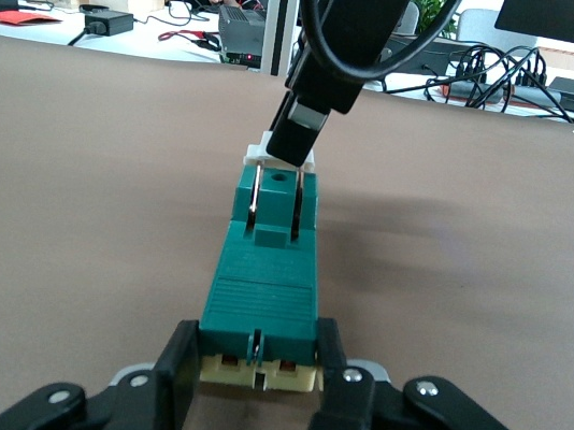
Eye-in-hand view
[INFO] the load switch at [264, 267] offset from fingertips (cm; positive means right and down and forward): (+0.2, -2.8, +1.1)
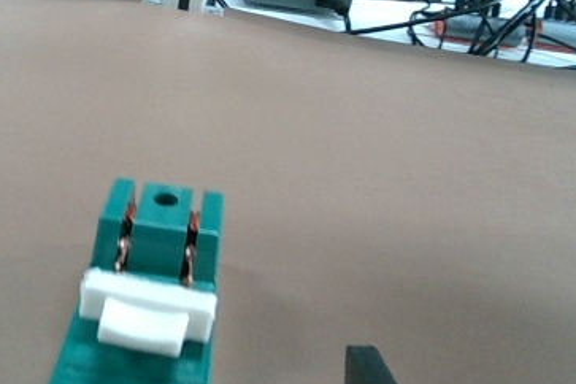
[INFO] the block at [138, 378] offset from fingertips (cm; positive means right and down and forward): (-0.7, +0.4, -0.2)
